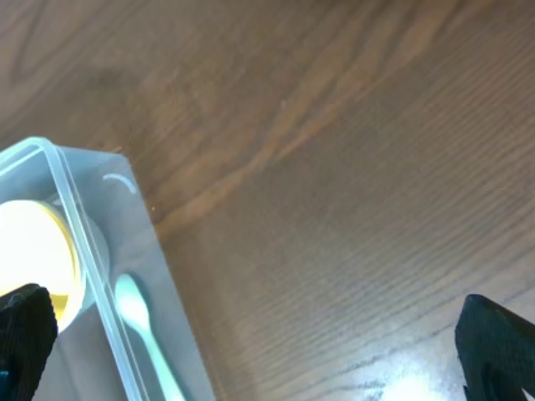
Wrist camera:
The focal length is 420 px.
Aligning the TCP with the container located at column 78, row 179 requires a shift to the left.
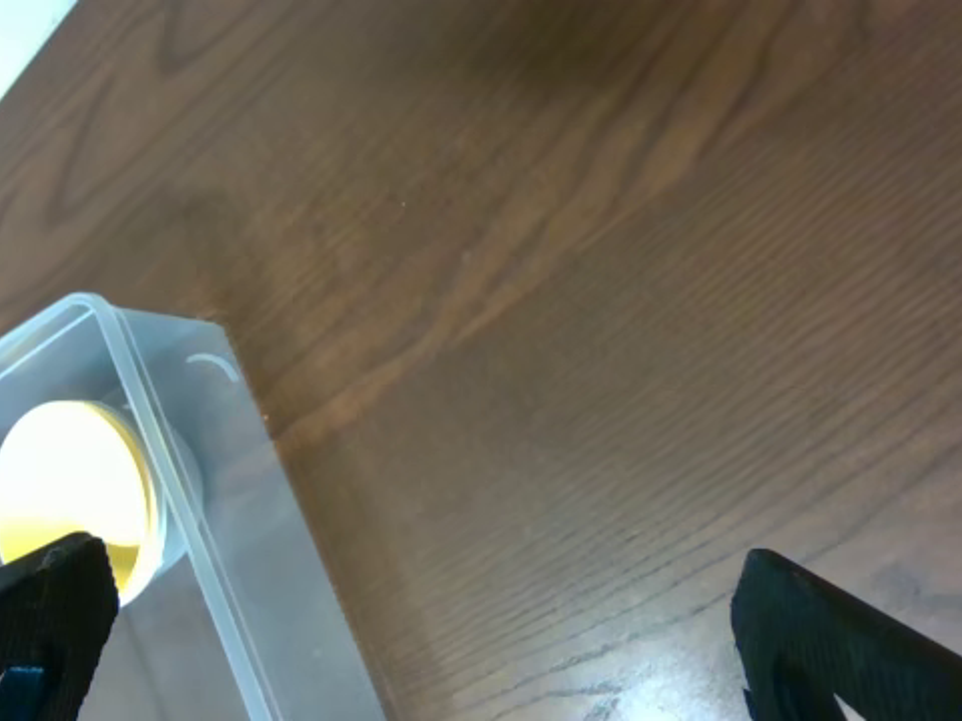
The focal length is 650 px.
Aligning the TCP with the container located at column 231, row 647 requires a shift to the left.
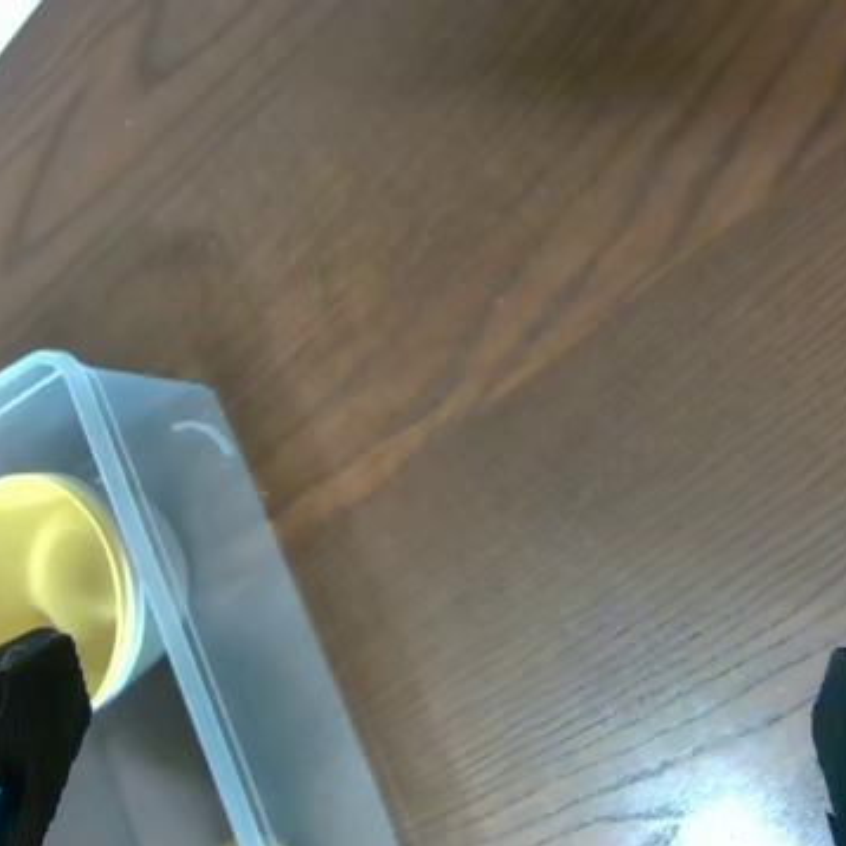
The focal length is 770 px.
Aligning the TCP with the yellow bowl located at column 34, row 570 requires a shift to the left.
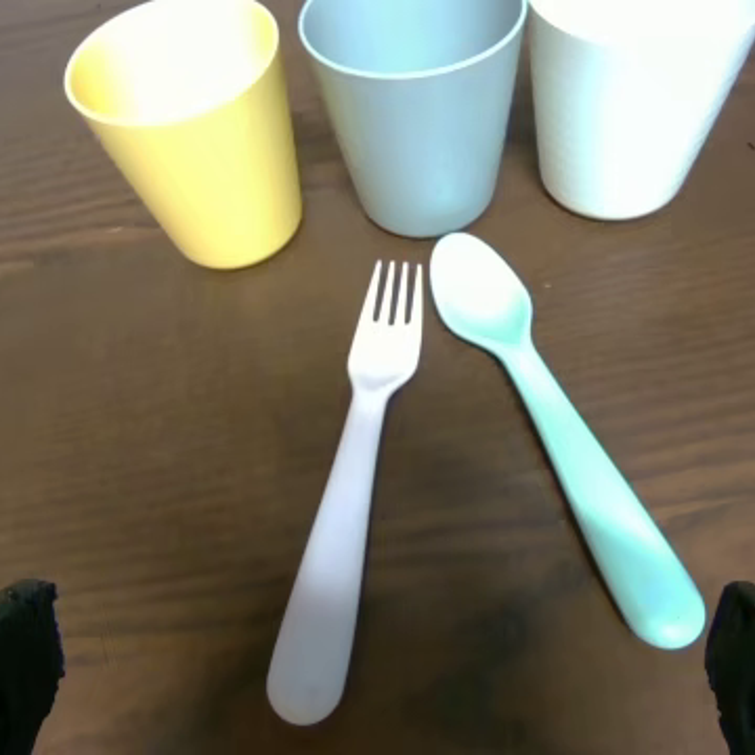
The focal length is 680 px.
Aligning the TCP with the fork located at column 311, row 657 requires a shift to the left.
